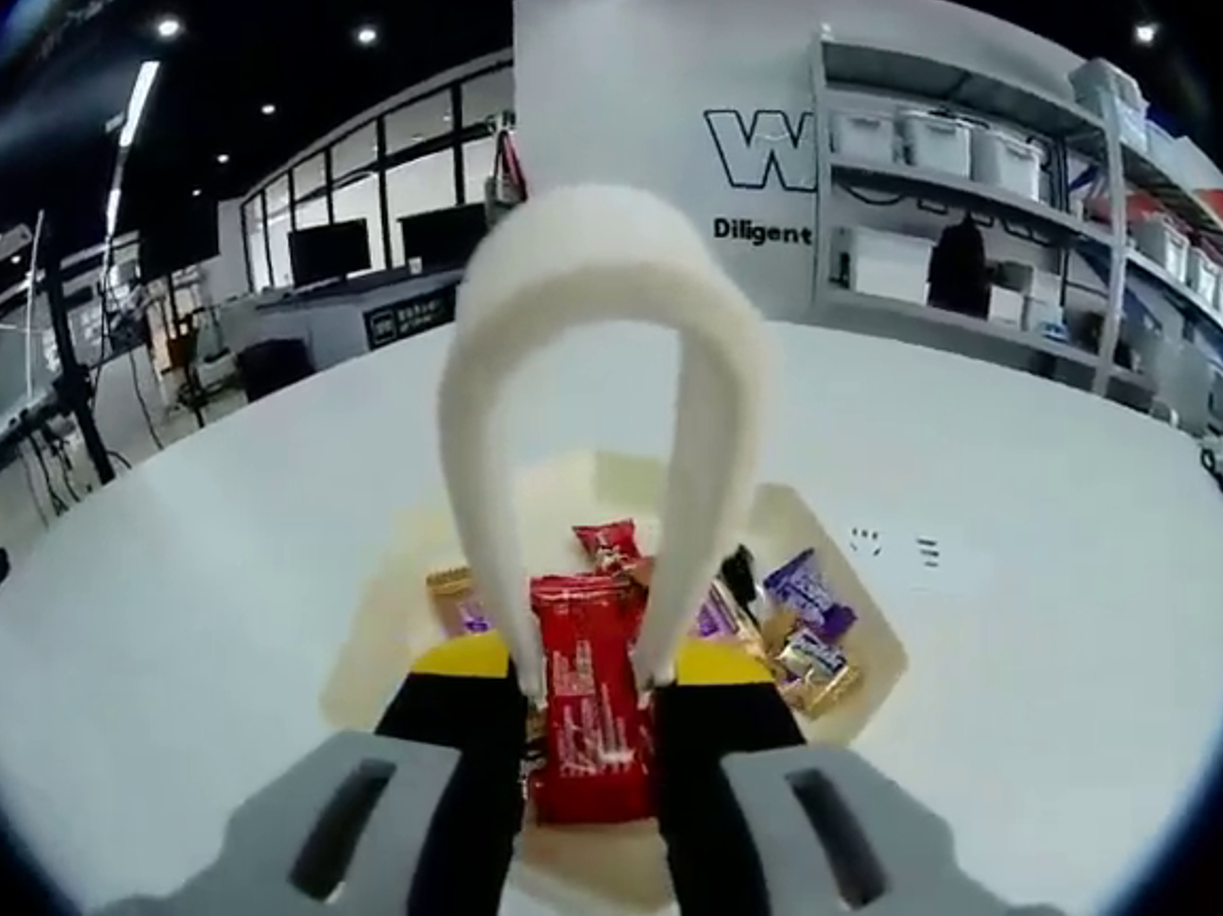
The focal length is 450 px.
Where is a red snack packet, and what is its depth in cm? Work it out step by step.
Pixel: (609, 543)
Endpoints: (587, 553), (637, 546)
Apparent span = √((637 - 587)² + (553 - 546)²) = 50 px
Real span ≈ 2.3 cm
Distance = focal length × real span / apparent span = 450 × 2.3 / 50 = 20.7 cm
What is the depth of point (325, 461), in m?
0.320
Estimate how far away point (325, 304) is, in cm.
178.2
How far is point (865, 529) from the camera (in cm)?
22.3
